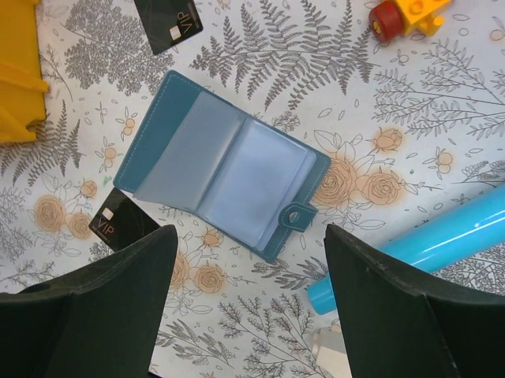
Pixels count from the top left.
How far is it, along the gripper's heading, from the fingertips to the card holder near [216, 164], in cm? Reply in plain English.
For the fingertips to be even with the card holder near [216, 164], the arm must advance 11.4 centimetres.
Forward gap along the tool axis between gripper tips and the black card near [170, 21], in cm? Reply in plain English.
The along-axis distance from the fingertips to the black card near [170, 21] works out to 22.3 centimetres.
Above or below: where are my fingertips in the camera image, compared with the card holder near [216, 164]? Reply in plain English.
The fingertips appear below the card holder near [216, 164] in the camera image.
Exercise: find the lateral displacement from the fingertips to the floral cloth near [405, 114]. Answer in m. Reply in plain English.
The TCP must translate sideways to align with the floral cloth near [405, 114], by 0.123 metres right.
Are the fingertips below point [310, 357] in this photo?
No.
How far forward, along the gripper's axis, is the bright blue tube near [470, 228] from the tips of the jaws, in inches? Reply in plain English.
Looking down the gripper's axis, the fingertips are behind the bright blue tube near [470, 228] by 1.4 inches.
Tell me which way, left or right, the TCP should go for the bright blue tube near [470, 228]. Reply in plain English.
To reach the bright blue tube near [470, 228], the hand has to go right.
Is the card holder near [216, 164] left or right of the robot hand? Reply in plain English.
The lateral correction needed for the card holder near [216, 164] is to the left.
